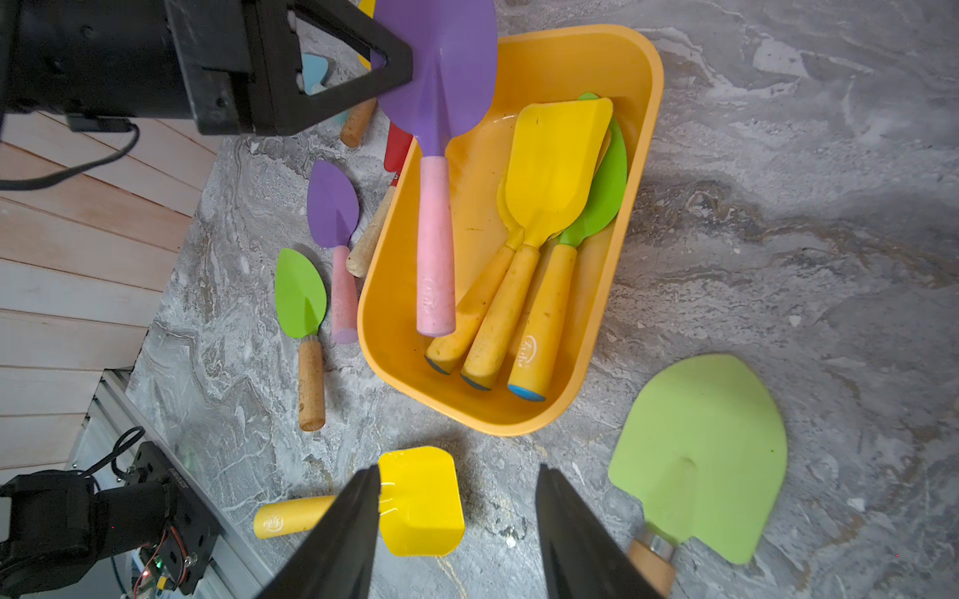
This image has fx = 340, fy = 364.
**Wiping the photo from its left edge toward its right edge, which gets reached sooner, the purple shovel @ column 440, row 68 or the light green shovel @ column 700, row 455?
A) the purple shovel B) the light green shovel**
A)

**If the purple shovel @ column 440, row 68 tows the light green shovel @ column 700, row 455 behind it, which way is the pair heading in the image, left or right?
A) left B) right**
A)

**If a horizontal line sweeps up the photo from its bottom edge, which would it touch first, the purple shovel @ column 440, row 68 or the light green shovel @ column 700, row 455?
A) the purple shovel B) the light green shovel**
B)

